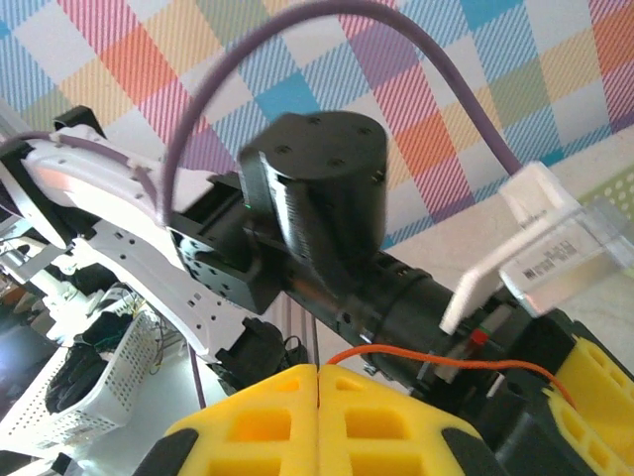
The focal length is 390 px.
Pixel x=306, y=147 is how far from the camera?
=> 17.5 cm
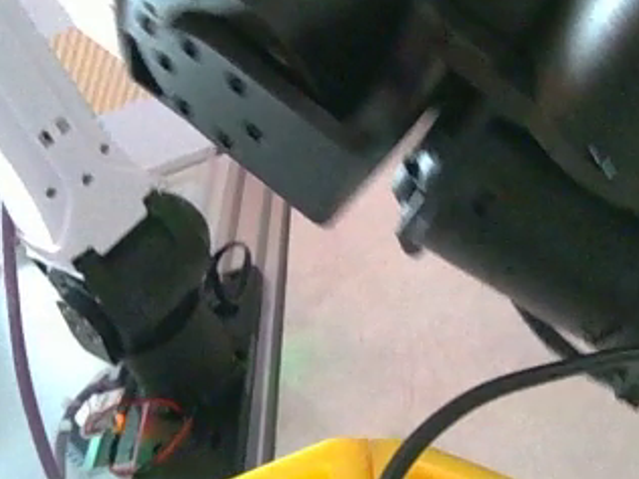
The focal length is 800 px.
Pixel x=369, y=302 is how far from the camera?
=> 52.1 cm
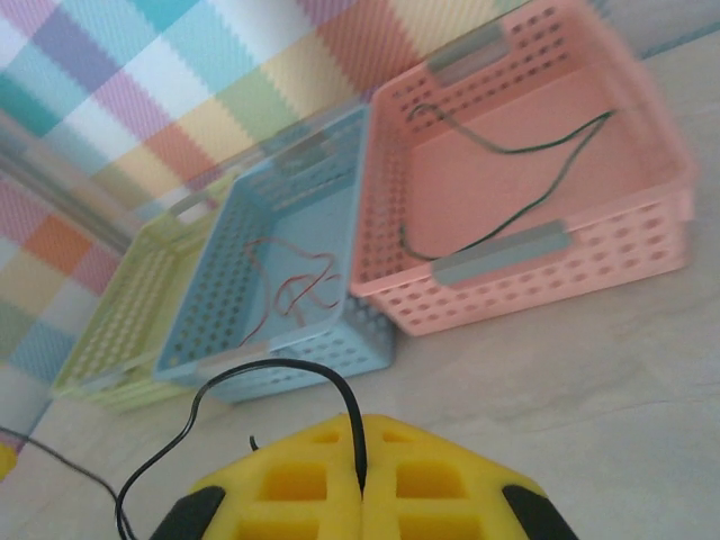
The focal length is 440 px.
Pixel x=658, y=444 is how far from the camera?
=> 22.5 cm
